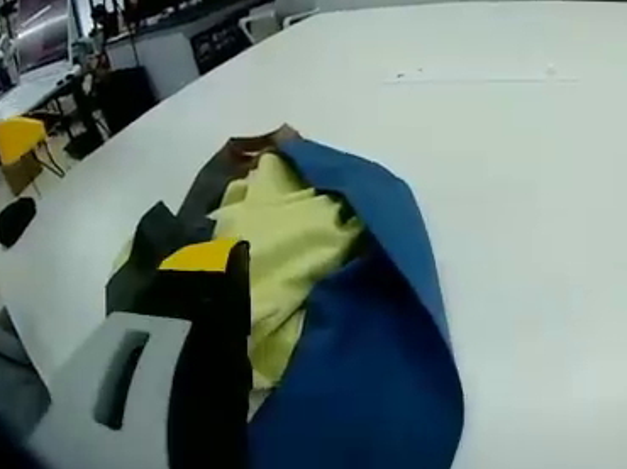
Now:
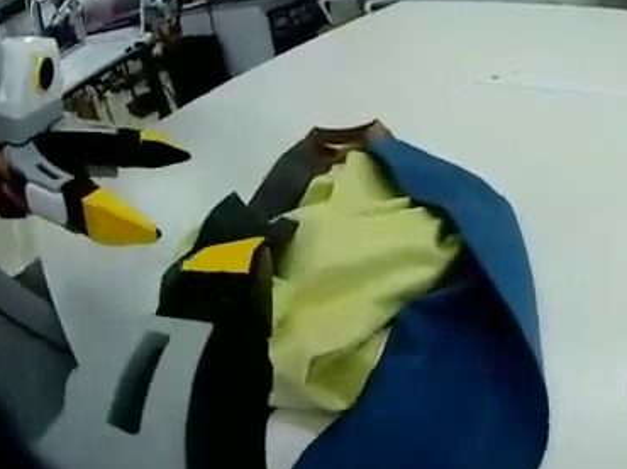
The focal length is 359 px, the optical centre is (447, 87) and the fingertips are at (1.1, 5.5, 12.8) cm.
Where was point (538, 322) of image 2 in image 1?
[443, 295]
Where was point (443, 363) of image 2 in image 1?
[354, 339]
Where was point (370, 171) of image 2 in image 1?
[279, 170]
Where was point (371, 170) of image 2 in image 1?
[281, 169]
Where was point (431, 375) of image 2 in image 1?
[344, 350]
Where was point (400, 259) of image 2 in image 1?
[305, 243]
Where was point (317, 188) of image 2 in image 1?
[234, 191]
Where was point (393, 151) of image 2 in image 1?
[300, 150]
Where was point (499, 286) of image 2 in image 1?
[395, 259]
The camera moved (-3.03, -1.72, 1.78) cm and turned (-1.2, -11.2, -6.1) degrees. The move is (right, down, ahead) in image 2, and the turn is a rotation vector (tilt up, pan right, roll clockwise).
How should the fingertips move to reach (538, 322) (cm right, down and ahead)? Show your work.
Match in image 1: (443, 295)
Lens distortion: too large to triangulate
Depth ≈ 16.8 cm
Right of the camera ≈ 5.2 cm
Down from the camera ≈ 13.4 cm
Offset = (right, down, depth) - fingertips = (5.2, 13.4, 16.8) - (1.1, 5.5, 12.8) = (4.1, 7.9, 4.0) cm
Would closing now pinch that exact spot? no
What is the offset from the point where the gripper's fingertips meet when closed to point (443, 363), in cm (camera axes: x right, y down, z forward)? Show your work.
Match in image 1: (354, 339)
Lens distortion: too large to triangulate
Depth ≈ 14.6 cm
Right of the camera ≈ -0.2 cm
Down from the camera ≈ 14.3 cm
Offset = (right, down, depth) - fingertips = (-0.2, 14.3, 14.6) - (1.1, 5.5, 12.8) = (-1.3, 8.8, 1.8) cm
Would closing now pinch that exact spot? no
